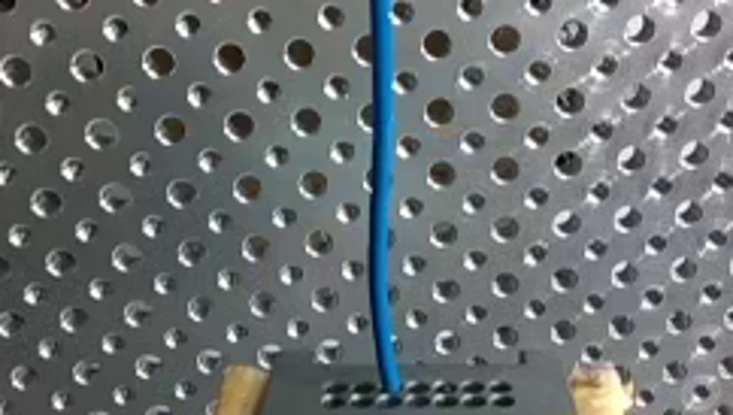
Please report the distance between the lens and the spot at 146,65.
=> Approximately 26.7 cm
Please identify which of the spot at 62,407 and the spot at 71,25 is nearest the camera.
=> The spot at 71,25
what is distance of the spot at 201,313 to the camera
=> Approximately 29.8 cm
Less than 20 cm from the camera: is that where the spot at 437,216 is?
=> No
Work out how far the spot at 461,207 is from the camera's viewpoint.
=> Approximately 28.6 cm
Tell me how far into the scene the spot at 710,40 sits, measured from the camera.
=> Approximately 27.0 cm
